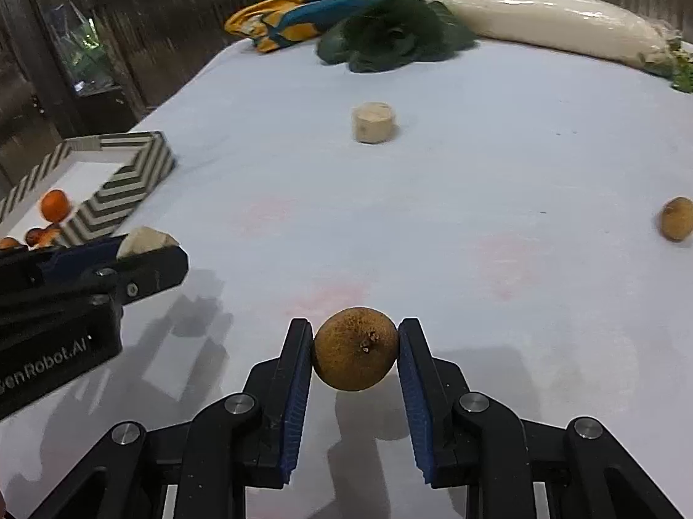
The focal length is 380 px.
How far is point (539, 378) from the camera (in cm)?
13.6
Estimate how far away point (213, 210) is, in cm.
25.9
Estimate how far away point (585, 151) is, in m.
0.226
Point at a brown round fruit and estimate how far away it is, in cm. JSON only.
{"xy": [356, 346], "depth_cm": 10.9}
